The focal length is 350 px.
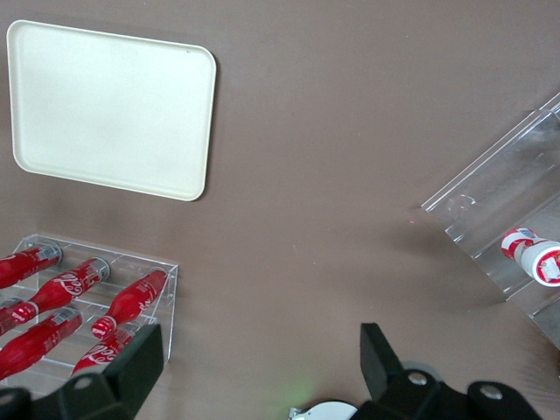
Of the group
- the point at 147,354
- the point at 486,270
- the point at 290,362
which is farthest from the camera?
the point at 290,362

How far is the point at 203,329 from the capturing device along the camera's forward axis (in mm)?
684

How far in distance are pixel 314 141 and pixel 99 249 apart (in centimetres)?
45.3

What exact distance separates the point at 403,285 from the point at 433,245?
0.09 m

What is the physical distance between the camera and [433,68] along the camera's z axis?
539 mm

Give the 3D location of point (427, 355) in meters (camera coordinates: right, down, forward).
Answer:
(0.267, 0.279, 0.656)

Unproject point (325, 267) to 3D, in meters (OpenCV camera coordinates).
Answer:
(0.072, 0.109, 0.633)

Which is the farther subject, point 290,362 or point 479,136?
point 290,362

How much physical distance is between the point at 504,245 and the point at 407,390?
20.31 inches

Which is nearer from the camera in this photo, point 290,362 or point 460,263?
point 460,263

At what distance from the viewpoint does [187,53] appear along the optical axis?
1.843ft

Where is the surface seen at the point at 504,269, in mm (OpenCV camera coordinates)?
(376, 108, 601)

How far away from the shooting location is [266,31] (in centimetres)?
54.7

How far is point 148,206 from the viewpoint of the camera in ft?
2.08

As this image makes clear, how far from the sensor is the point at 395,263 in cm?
62.0

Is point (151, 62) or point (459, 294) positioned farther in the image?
point (459, 294)

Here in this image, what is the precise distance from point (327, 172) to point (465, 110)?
0.768 feet

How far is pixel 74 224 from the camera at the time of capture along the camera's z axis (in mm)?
660

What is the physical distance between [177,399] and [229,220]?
1.356ft

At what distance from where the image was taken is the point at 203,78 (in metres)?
0.57

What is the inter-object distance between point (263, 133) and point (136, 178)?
24.3 cm

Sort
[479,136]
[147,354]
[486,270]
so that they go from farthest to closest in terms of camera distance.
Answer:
[486,270] > [479,136] > [147,354]

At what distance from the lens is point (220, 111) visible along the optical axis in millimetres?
582
